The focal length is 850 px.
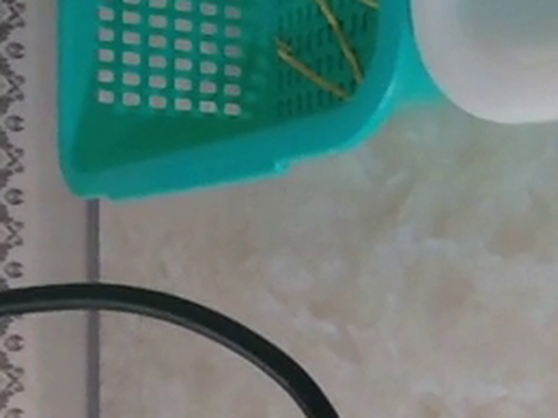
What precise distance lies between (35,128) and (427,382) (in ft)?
1.57

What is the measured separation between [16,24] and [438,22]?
583 mm

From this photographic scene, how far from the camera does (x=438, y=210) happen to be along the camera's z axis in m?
0.37

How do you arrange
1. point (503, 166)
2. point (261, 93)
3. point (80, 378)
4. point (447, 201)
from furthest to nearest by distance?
point (80, 378) > point (261, 93) > point (447, 201) > point (503, 166)

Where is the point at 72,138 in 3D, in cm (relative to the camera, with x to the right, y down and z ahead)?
(-10.2, -3.4, 44.2)

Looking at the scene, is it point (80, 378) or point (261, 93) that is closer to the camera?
point (261, 93)

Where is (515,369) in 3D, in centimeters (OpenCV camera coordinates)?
(9.4, 6.3, 32.5)

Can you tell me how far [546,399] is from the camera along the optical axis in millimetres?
312

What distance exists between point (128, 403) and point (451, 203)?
35.1cm

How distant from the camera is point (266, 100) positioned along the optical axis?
47.6 cm

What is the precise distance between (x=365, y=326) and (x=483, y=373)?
78mm

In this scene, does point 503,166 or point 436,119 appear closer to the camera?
point 503,166

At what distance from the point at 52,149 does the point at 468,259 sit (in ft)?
1.58

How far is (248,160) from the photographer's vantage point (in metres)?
0.30

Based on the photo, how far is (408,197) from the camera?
38.5 cm

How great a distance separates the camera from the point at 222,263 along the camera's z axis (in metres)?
0.52

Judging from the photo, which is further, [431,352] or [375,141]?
[375,141]

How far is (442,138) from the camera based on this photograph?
0.37 m

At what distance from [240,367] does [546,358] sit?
22.3 centimetres

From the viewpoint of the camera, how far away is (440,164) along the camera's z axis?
1.210ft

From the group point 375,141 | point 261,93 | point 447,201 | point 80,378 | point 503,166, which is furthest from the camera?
point 80,378

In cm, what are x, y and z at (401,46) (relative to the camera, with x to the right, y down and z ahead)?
(3.4, -4.4, 23.7)

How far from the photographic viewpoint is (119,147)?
446 mm
